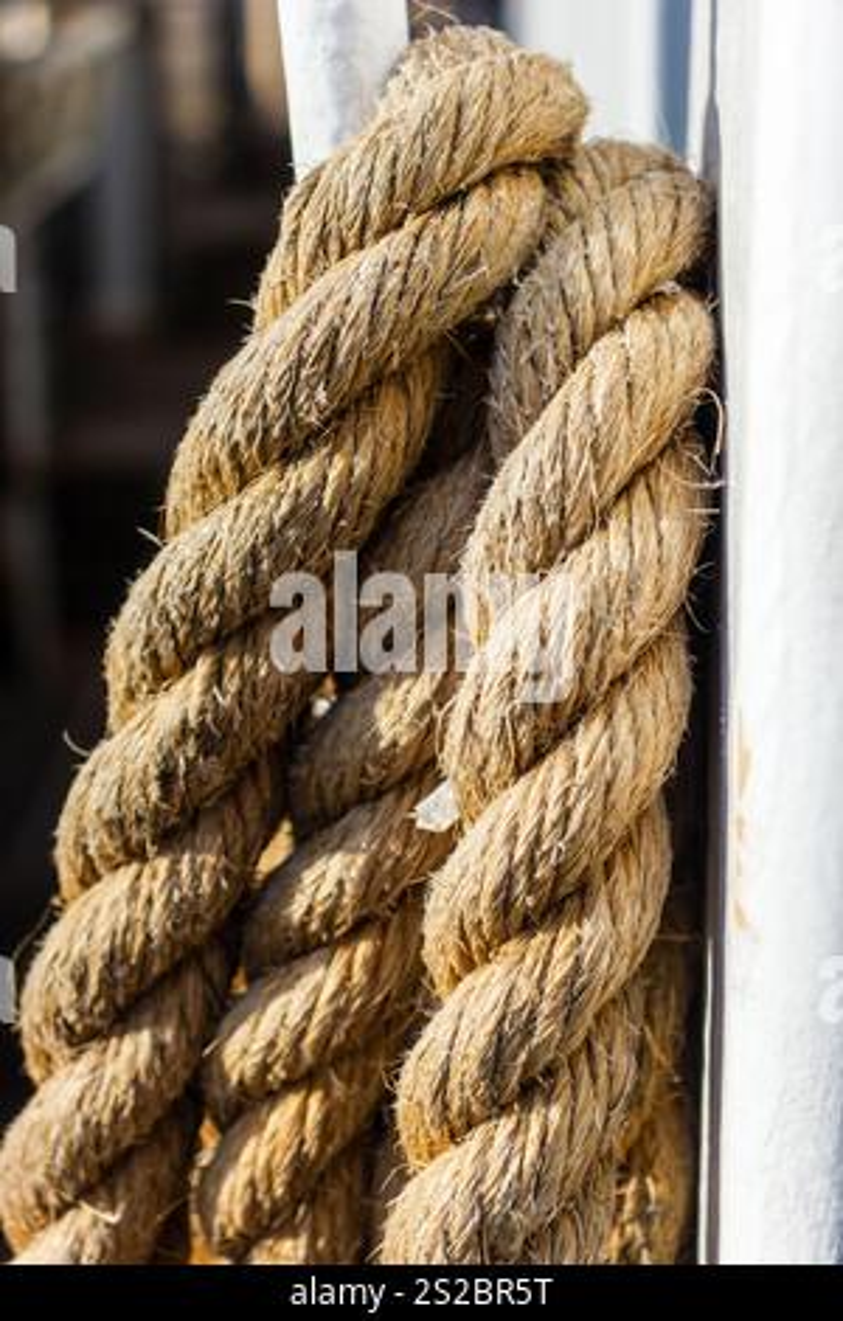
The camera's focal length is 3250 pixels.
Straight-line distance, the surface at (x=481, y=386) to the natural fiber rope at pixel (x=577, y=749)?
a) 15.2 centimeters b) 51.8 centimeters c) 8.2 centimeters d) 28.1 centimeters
c
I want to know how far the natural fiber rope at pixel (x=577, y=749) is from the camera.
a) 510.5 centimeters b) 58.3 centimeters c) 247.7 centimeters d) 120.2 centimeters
b
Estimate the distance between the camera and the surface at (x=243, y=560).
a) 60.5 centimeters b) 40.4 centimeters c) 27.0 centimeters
a
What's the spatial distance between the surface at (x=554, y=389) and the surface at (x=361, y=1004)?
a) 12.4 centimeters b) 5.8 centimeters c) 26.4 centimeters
a
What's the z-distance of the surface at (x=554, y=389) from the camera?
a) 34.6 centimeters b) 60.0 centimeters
b
